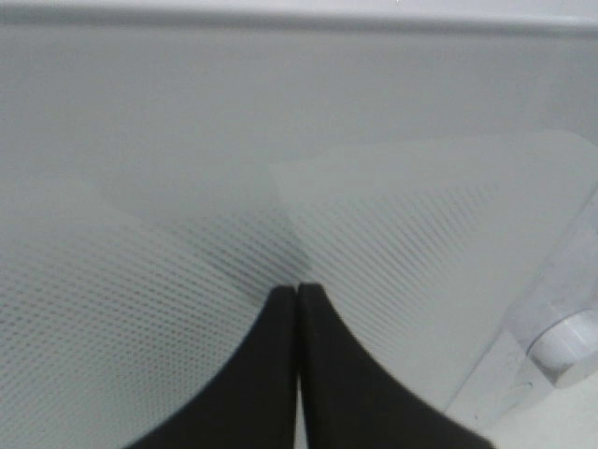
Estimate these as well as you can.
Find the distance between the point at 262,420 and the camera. 6.4 cm
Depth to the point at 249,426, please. 6.3 cm
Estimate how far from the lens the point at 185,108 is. 9.5 cm
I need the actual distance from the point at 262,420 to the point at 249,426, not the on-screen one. 0.2 cm
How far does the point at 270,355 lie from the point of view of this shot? 8.4 cm
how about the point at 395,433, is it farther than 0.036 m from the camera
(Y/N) Y
